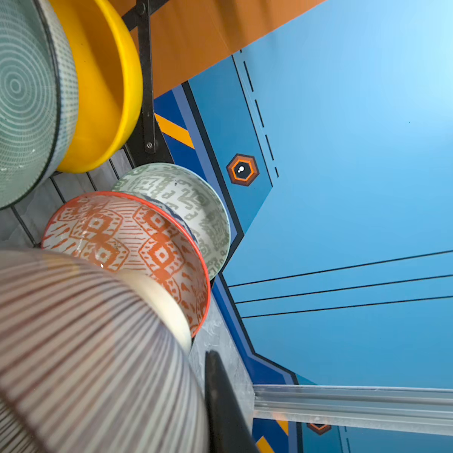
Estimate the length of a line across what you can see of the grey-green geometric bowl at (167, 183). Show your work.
Actual size ≈ 10.3 cm
Opposite edges: (138, 166), (228, 248)
Size in pixels = √((228 - 138)² + (248 - 166)²) = 122 px
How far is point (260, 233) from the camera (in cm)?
40.8
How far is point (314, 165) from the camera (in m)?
0.342
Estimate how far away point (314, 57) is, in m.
0.294
